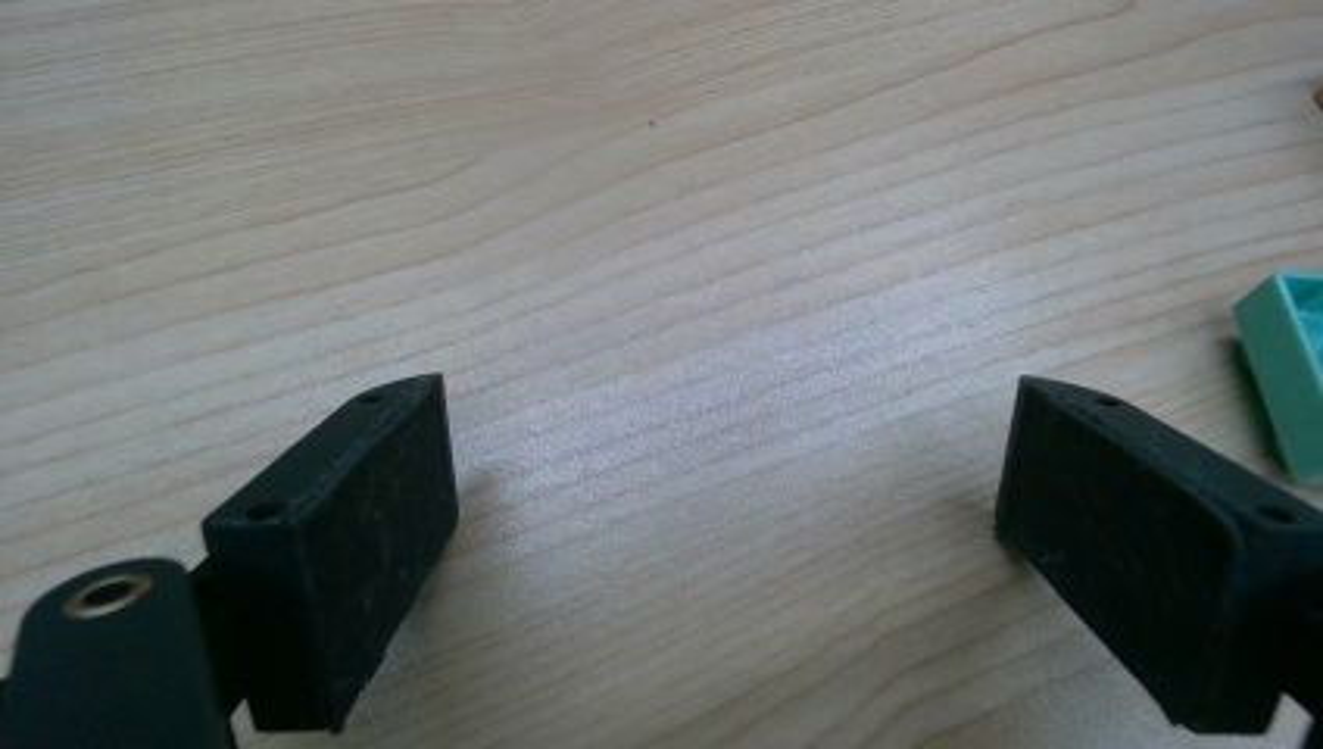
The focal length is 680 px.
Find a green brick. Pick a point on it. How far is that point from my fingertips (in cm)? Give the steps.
Where the fingertips would meet: at (719, 420), depth ≈ 11.4 cm
Green brick: at (1280, 313), depth ≈ 10.2 cm
Ahead = object depth − fingertip depth = 10.2 − 11.4 = -1.2 cm
Right of the fingertips ≈ 8.4 cm
Down from the fingertips ≈ -1.7 cm
Straight-line distance = √(ahead² + right² + down²) = √((-1.2)² + 8.4² + (-1.7)²) = 8.7 cm
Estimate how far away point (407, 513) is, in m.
0.074
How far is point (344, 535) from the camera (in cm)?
6.1
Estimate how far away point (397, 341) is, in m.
0.115
